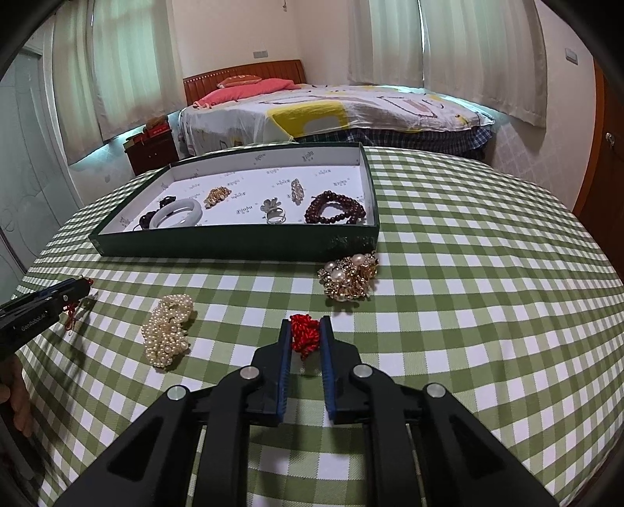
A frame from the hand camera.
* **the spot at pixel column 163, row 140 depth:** 63.4 inches.
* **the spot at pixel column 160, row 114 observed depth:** 64.1 inches.
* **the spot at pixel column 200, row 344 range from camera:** 5.5 inches.
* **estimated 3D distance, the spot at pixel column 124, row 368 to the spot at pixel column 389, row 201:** 11.4 inches.
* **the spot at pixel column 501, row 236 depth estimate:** 7.3 inches.
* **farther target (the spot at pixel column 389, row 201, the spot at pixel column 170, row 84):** The spot at pixel column 170, row 84.
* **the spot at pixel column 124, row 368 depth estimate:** 4.9 inches.
